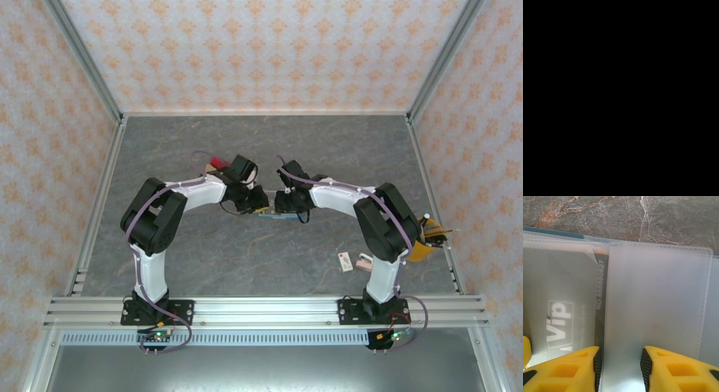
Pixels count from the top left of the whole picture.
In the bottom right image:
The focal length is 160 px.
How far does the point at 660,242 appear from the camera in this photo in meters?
0.087

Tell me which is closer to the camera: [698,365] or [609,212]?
[698,365]

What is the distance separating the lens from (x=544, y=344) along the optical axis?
0.326ft

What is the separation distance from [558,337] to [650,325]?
0.181 ft

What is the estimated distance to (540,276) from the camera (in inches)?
3.67

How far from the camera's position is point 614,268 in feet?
0.276

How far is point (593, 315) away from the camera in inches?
3.55

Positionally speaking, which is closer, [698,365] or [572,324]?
[698,365]

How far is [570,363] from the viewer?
70mm

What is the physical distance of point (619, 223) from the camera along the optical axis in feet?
0.298

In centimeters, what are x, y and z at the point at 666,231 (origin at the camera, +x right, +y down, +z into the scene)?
(2.5, -3.4, 8.5)

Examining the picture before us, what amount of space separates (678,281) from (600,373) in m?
0.067

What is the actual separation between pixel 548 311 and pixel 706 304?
8.7 cm

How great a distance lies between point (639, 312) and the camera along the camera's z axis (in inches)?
3.31

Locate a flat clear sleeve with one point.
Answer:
(657, 311)

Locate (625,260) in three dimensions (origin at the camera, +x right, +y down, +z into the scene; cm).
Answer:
(0.2, -1.8, 8.3)

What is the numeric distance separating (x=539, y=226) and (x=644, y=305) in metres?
0.085
